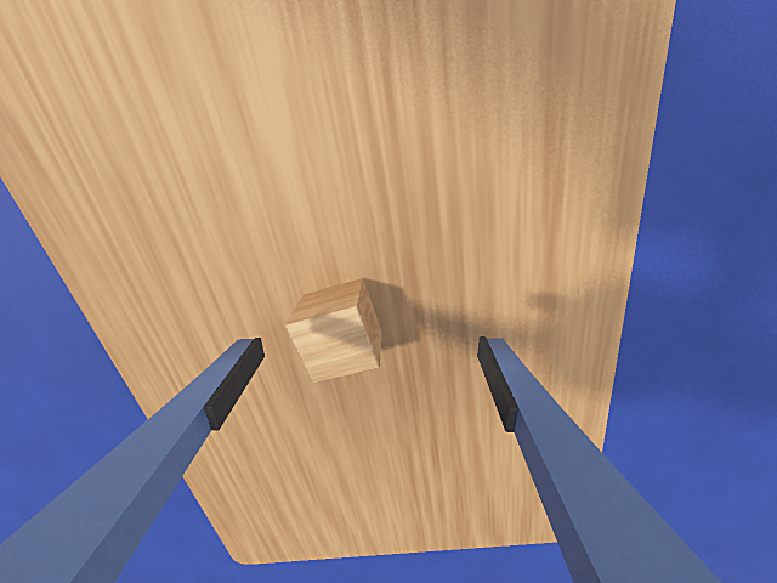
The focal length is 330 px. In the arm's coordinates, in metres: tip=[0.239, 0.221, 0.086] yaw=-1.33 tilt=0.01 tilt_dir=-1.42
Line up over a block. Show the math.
Block: pixel (336, 330)
Where the gripper would land: (377, 281)
Offset right in the picture ≈ -0.015 m
Offset up in the picture ≈ -0.009 m
Picture right, in the arm's axes = (cos(yaw), sin(yaw)) = (cos(-1.33), sin(-1.33)) = (0.238, -0.971)
Picture up, in the arm's axes = (-sin(yaw), cos(yaw)) = (0.971, 0.238)
Move = offset right × picture right + offset up × picture up = -0.015 × (0.238, -0.971) + (-0.009) × (0.971, 0.238) = (-0.012, 0.012) m
Goal = tip + move = (0.239, 0.221) + (-0.012, 0.012) = (0.227, 0.233) m
Distance to move = √((-0.012)² + 0.012²) = 0.017 m
Lined up already (within 0.02 m)? 0.017 < 0.02, so yes
